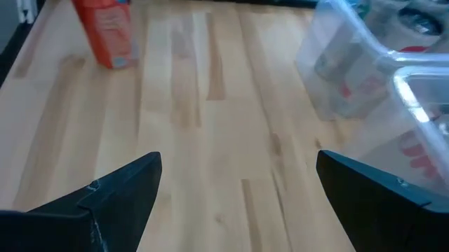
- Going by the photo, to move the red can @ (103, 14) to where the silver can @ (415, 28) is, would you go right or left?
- Right.
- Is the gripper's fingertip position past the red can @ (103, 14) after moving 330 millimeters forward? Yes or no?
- Yes.
